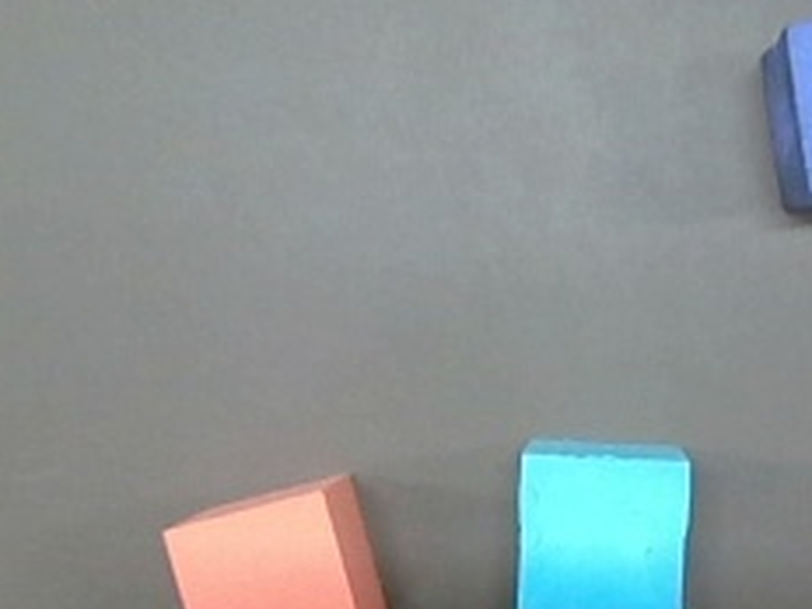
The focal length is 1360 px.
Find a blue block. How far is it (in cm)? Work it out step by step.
Pixel: (600, 505)
Edge pixels: (524, 530), (685, 539)
Size in the image = √((685 − 524)² + (539 − 530)²) = 161 px
Actual size ≈ 5.7 cm
Depth = focal length × actual size ÷ size in the image = 1360 × 5.7 ÷ 161 = 48.1 cm
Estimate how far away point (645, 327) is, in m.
0.531
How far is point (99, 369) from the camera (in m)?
0.536
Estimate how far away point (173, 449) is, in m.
0.539
